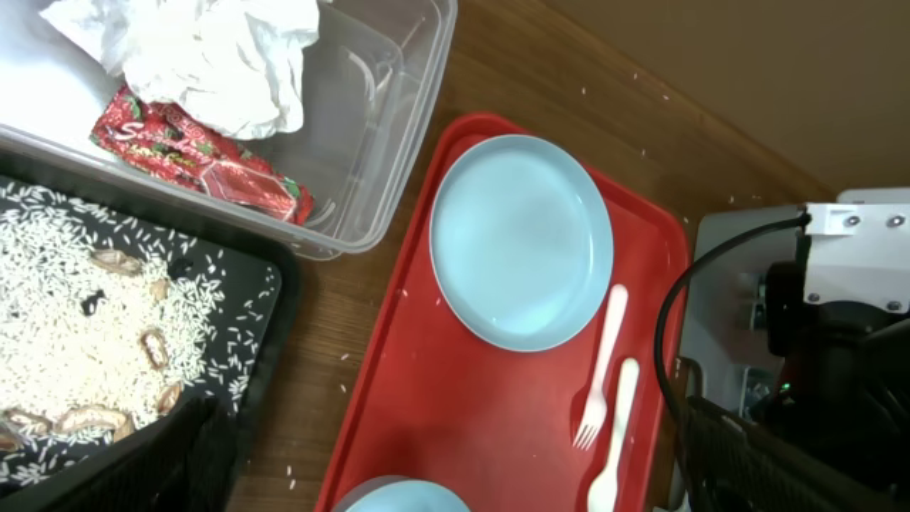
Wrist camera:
(1) Give me the side offset to the wrapper, measured from the fingertips.
a. right 6.6 in
b. left 6.6 in
Solution: b
(2) How far should the fingers shift up or down, in the wrist frame, to be in line with the napkin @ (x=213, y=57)?
a. up 2.3 in
b. down 2.3 in
Solution: a
(3) From where this photo was taken, how far away is the wrapper?
a. 44.6 in
b. 11.9 in
c. 23.0 in
d. 86.3 in
Solution: b
(4) In which direction and by how much should the end effector translate sideways to align with the napkin?
a. left 5.9 in
b. right 5.9 in
Solution: a
